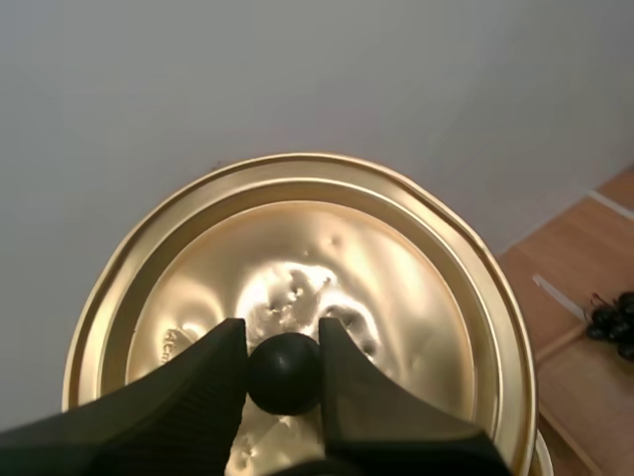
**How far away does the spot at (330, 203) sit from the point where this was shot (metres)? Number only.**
0.155

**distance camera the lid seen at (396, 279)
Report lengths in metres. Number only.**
0.147

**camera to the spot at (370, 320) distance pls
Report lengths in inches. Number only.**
5.7

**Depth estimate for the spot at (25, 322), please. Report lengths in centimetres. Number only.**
30.3

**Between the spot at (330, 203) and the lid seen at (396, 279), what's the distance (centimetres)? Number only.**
4.0

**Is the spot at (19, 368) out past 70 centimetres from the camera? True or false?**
False.

